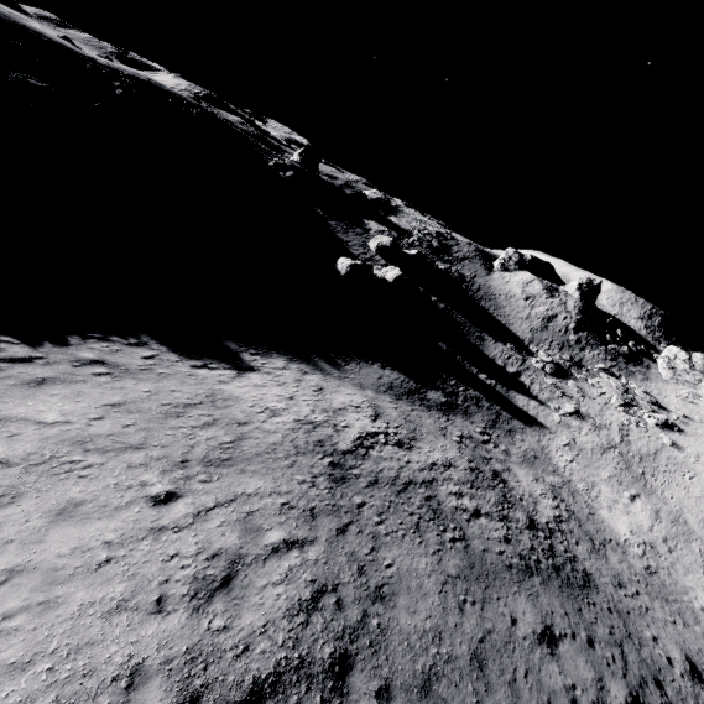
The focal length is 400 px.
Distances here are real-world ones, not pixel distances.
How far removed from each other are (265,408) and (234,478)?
4373 millimetres

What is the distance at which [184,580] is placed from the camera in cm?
893

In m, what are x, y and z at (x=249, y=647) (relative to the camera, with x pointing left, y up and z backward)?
(2.09, -6.05, -8.32)

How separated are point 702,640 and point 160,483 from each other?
23.1m

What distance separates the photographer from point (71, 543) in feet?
28.3

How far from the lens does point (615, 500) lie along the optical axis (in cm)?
2569

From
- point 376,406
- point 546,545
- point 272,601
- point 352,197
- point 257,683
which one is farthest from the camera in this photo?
point 352,197

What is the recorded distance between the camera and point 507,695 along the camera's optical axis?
33.0 feet

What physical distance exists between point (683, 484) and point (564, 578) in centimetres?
2027

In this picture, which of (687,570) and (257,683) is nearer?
(257,683)

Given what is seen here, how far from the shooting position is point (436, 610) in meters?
11.2

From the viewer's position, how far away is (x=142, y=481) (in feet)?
35.1

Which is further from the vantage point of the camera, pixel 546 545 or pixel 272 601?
pixel 546 545

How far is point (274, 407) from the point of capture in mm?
16641

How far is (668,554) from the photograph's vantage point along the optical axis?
22679 mm

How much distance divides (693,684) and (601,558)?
5.24 metres

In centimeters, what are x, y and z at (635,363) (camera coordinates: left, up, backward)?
(-2974, -115, -4073)

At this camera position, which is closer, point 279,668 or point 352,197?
point 279,668

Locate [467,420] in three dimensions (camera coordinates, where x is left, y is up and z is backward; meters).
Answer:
(-7.84, -4.60, -26.77)

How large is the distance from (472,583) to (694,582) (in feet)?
57.9

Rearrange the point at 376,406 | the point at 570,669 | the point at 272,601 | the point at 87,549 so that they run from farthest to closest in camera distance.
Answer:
the point at 376,406
the point at 570,669
the point at 272,601
the point at 87,549

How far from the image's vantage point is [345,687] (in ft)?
27.7

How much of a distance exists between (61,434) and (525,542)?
1726 cm
